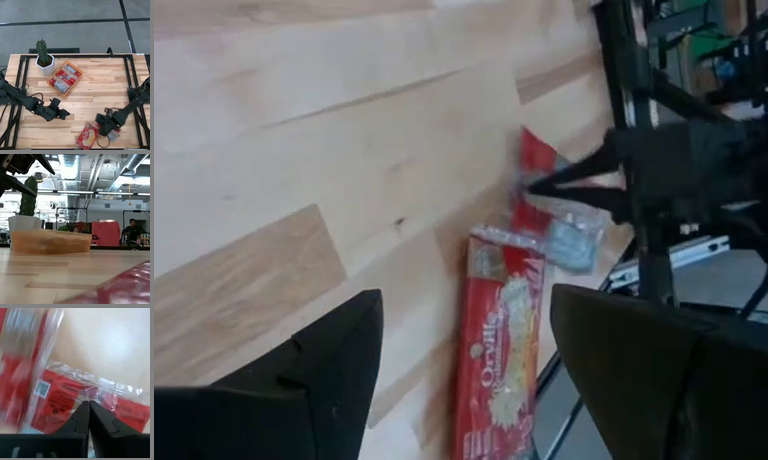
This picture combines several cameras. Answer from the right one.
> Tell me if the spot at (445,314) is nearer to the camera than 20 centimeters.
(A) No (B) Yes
A
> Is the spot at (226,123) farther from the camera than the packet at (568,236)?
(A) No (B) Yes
A
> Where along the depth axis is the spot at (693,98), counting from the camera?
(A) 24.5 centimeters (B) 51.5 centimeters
B
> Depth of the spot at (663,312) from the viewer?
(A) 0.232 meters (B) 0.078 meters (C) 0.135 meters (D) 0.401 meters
B
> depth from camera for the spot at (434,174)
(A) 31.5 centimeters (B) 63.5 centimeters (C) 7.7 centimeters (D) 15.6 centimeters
A
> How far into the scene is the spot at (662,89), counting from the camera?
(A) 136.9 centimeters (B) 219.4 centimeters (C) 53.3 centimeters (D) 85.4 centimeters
C
